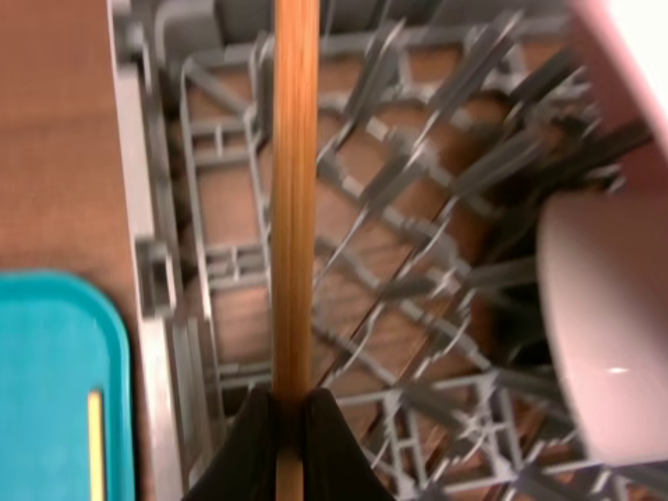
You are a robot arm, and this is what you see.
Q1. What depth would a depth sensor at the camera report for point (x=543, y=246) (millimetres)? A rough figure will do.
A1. From where the picture was taken, point (x=543, y=246) is about 181 millimeters away.

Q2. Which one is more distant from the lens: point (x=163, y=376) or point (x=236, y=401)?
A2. From the camera's viewpoint, the farther of point (x=163, y=376) and point (x=236, y=401) is point (x=236, y=401).

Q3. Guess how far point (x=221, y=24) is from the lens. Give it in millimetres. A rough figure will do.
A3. The camera sees point (x=221, y=24) at a depth of 236 millimeters.

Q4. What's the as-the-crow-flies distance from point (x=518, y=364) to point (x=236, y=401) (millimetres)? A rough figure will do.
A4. The direct distance between point (x=518, y=364) and point (x=236, y=401) works out to 148 millimeters.

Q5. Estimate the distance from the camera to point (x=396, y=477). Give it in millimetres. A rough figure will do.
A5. From the viewpoint of this photo, point (x=396, y=477) is 236 millimeters away.

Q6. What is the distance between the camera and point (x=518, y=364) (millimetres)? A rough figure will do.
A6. The camera depth at point (x=518, y=364) is 245 millimeters.

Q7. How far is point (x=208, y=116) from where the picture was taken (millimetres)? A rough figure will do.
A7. Along the camera's viewing axis, point (x=208, y=116) is 255 millimeters out.

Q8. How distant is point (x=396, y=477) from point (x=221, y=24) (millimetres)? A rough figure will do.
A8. The straight-line distance between point (x=221, y=24) and point (x=396, y=477) is 255 millimeters.

